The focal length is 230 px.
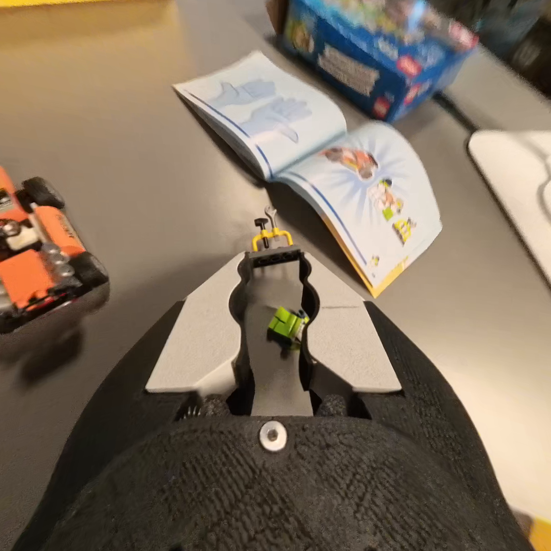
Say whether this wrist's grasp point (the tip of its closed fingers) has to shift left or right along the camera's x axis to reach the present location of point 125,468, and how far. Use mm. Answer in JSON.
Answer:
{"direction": "left", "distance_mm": 29}

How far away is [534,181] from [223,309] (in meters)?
0.350

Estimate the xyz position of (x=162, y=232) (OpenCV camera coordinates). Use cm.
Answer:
(-8.0, -3.0, 16.4)

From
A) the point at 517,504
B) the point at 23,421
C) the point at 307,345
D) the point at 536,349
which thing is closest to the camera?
the point at 307,345

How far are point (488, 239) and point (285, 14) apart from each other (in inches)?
12.76

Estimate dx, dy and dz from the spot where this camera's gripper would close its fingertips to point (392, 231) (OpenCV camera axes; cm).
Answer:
(9.1, -2.0, 2.5)

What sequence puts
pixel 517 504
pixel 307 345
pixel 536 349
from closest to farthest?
1. pixel 307 345
2. pixel 517 504
3. pixel 536 349

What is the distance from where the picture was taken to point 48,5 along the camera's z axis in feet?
0.770

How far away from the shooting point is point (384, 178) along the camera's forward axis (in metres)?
0.177

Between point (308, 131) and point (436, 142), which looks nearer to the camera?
point (308, 131)

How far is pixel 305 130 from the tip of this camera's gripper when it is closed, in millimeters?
124

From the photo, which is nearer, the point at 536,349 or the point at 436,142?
the point at 536,349

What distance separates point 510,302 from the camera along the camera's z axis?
0.617 feet

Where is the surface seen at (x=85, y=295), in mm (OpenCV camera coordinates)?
(-117, 12, 142)

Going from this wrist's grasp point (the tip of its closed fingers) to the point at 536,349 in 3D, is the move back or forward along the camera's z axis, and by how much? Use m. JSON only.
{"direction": "forward", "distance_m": 0.022}

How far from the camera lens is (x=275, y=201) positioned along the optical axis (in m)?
0.190

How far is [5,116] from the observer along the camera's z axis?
0.179 meters

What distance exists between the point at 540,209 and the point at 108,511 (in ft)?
1.191

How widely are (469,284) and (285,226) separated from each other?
6.21 inches

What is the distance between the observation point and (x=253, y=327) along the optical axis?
150 mm

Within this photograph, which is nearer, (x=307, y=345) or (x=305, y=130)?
(x=307, y=345)

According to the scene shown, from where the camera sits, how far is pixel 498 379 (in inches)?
6.39

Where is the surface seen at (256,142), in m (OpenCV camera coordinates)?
(-0.015, -0.106, 0.184)

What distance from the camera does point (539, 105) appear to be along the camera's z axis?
31.2 centimetres

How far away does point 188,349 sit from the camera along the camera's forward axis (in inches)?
2.93

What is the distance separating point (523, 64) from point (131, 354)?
3207 millimetres
